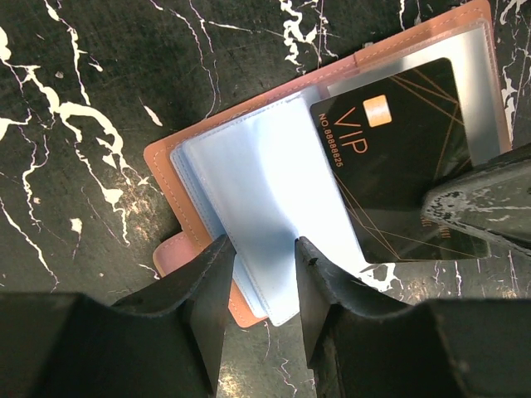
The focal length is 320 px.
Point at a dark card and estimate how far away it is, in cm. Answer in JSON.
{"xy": [392, 133], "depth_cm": 12.9}
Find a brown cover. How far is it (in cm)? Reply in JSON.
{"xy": [163, 173], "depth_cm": 14.1}
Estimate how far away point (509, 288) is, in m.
0.206
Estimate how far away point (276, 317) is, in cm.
16.4
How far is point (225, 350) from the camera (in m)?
0.175
